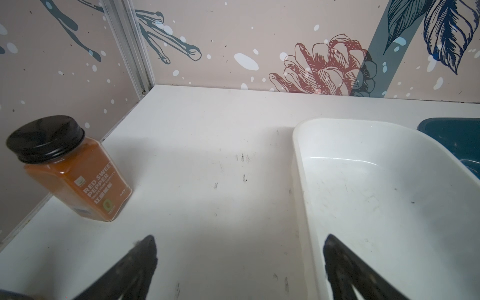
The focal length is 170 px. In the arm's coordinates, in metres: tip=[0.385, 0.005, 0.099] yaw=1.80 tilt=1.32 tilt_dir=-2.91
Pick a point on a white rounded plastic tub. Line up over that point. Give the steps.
White rounded plastic tub: at (384, 190)
Where the gripper would land: (236, 283)
Error right in the picture ≈ 0.193 m
Error up in the picture ≈ 0.092 m
Picture right, in the arm's axes = (cos(yaw), sin(yaw)) = (cos(1.80), sin(1.80)) = (-0.227, 0.974)
Picture up, in the arm's axes = (-sin(yaw), cos(yaw)) = (-0.974, -0.227)
Move = error right × picture right + error up × picture up = 0.193 × (-0.227, 0.974) + 0.092 × (-0.974, -0.227) = (-0.133, 0.167) m
Goal = tip + move = (0.385, 0.005) + (-0.133, 0.167) = (0.252, 0.172) m
Distance to move = √((-0.133)² + 0.167²) = 0.213 m
Lined up to begin with (within 0.02 m)? 0.213 ≥ 0.02, so no
